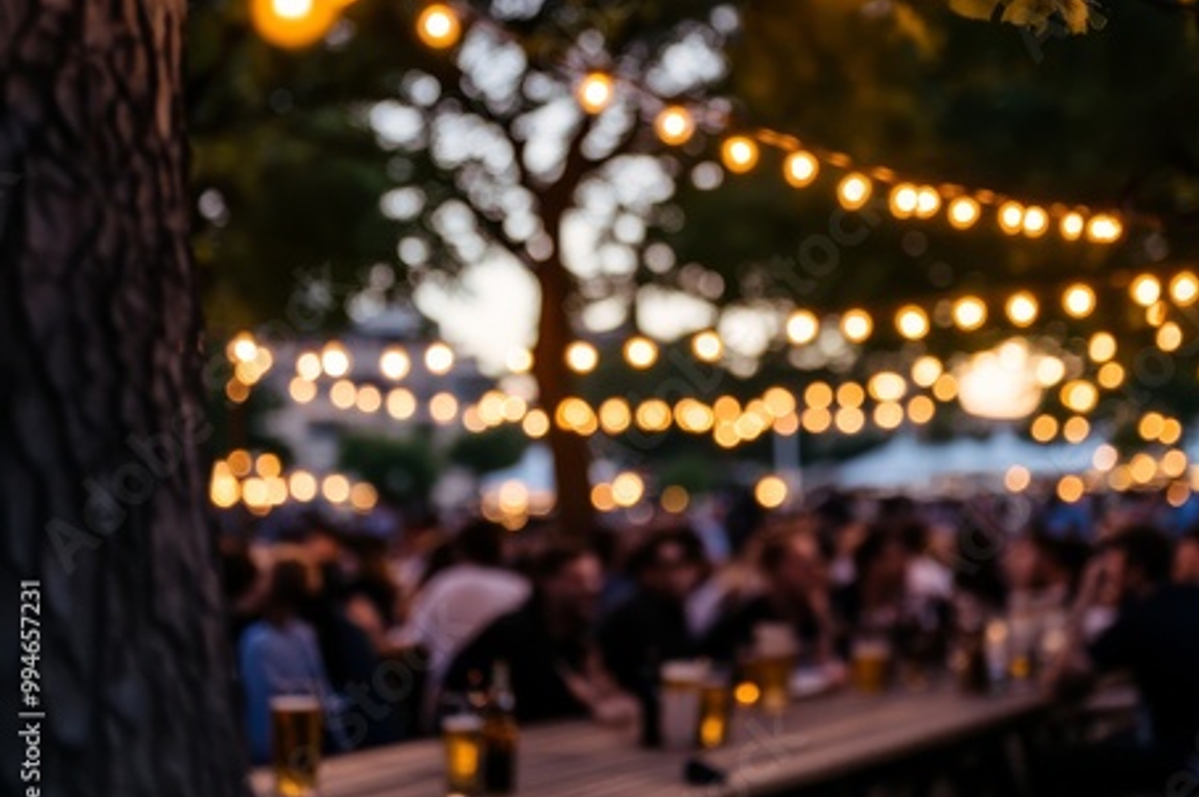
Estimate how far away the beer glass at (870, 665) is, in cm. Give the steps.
Endpoints: (870, 638), (870, 693)
Real size ≈ 24.2 cm
Apparent size = 693 - 638 = 55 px
Focal length ≈ 1800 px
Depth = focal length × real size / apparent size = 1800 × 24.2 / 55 = 792.0 cm
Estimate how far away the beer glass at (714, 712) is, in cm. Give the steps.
Endpoints: (719, 675), (711, 749)
Real size ≈ 25.6 cm
Apparent size = √((719 - 711)² + (749 - 675)²) = 74 px
Depth = focal length × real size / apparent size = 1800 × 25.6 / 74 = 622.7 cm
